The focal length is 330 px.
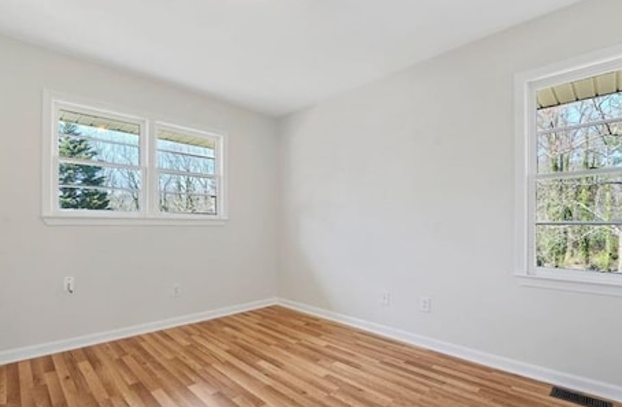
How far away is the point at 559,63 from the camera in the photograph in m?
2.33

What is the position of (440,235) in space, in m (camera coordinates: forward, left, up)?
(2.91, -1.17, -0.29)

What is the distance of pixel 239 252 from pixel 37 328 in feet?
6.77

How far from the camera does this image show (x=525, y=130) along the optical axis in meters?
2.48

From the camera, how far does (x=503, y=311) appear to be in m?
2.51

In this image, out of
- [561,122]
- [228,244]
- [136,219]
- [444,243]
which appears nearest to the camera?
[561,122]

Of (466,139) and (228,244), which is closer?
(466,139)

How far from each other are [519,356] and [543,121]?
5.90 ft

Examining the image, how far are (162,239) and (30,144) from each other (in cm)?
139

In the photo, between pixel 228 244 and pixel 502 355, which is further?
pixel 228 244

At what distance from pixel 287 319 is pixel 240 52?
2.86m

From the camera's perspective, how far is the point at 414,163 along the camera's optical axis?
3.13m

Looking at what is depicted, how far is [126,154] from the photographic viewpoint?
347cm

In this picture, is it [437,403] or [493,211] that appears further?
[493,211]

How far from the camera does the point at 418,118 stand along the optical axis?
3121mm

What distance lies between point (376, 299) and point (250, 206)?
2.08 meters

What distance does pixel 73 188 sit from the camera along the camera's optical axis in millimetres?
3109

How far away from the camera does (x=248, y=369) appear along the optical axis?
2516mm

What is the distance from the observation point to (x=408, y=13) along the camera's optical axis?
239cm

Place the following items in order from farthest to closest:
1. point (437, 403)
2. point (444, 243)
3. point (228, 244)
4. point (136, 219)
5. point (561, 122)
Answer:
point (228, 244) > point (136, 219) > point (444, 243) > point (561, 122) > point (437, 403)

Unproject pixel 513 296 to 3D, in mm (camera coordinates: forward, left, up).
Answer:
(2465, -1565, -723)

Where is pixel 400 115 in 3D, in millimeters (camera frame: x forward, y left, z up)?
(3266, -903, 871)

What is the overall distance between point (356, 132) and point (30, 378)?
11.6 ft
